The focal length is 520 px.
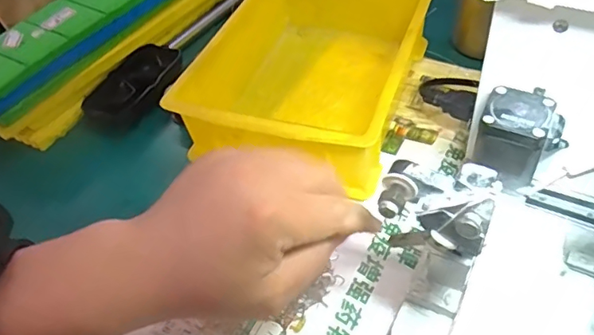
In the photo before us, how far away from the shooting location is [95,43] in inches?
20.06

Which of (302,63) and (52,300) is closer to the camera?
(52,300)

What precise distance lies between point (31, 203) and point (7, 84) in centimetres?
10.7

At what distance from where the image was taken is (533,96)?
1.073 feet

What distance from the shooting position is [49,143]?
0.506 metres

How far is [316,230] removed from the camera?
10.48 inches

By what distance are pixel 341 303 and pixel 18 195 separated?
0.315 meters

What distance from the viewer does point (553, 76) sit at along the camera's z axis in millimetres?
327

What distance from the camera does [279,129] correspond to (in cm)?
38.6

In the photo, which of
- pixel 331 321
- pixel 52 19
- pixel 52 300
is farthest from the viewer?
pixel 52 19

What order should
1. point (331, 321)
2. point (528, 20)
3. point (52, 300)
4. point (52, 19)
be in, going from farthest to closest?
point (52, 19) > point (331, 321) > point (528, 20) > point (52, 300)

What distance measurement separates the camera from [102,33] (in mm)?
511

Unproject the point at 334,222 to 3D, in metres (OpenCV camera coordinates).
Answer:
(0.021, 0.029, 0.272)

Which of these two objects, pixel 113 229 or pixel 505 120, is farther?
pixel 505 120

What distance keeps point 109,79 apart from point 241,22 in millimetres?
150

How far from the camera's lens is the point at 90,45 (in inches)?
19.91

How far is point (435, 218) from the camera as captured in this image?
260mm

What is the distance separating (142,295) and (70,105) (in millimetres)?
310

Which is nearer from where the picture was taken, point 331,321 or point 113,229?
point 113,229

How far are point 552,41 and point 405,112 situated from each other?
0.614 ft

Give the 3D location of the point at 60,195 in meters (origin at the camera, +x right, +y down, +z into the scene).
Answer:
(-0.214, 0.026, 0.489)

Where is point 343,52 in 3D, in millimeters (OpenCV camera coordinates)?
(52, -124, 552)

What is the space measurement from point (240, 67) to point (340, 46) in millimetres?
124
